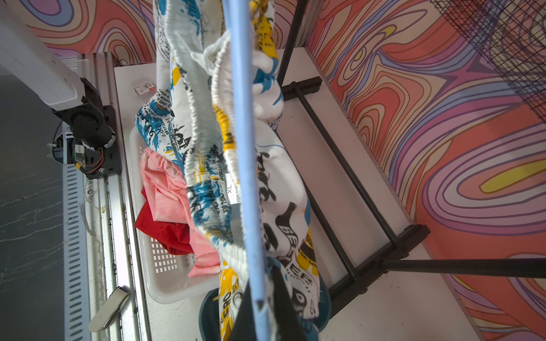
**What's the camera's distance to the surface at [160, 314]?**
Approximately 38.0 centimetres

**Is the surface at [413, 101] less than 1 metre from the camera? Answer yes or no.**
Yes

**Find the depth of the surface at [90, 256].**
Approximately 39.6 centimetres

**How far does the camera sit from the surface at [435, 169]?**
Approximately 51.3 centimetres

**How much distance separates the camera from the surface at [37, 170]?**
Approximately 44.0 centimetres

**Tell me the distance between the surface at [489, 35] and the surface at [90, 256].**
Approximately 90.7 centimetres

